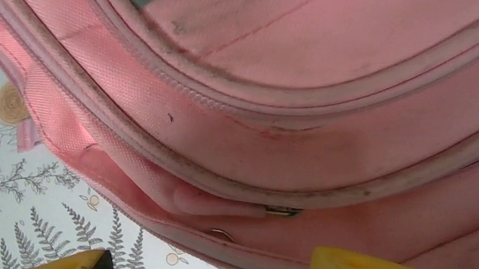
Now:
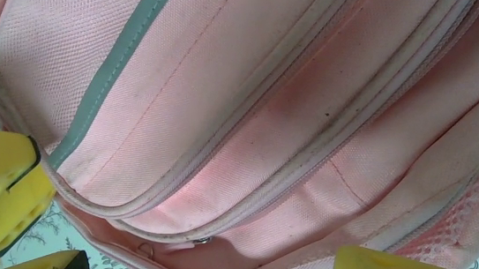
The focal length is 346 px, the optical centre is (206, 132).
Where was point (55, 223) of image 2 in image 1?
[19, 189]
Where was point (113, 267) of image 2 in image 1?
[91, 245]
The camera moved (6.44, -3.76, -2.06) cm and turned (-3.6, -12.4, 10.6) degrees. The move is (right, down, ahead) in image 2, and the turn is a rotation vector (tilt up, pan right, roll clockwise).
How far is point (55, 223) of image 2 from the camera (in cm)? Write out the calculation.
Match in image 1: (19, 189)
Lens distortion: small
With the camera's turn undone = (19, 189) rotated by (3.6, 12.4, -10.6) degrees = (118, 187)
Shift in x = 118 − 55 = 63 px
Pixels from centre = 118 − 206 = -88 px
Depth = (focal length × move right − pixels from centre × move ahead) / shift = (346 × 6.44 − (-88) × (-2.06)) / 63 = (2228.24 − 181.28) / 63 = 2046.96 / 63 = 32.5 cm
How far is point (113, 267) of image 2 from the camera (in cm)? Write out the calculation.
Match in image 1: (91, 245)
Lens distortion: small
With the camera's turn undone = (91, 245) rotated by (3.6, 12.4, -10.6) degrees = (190, 229)
Shift in x = 190 − 113 = 77 px
Pixels from centre = 190 − 206 = -16 px
Depth = (focal length × move right − pixels from centre × move ahead) / shift = (346 × 6.44 − (-16) × (-2.06)) / 77 = (2228.24 − 32.96) / 77 = 2195.28 / 77 = 28.5 cm
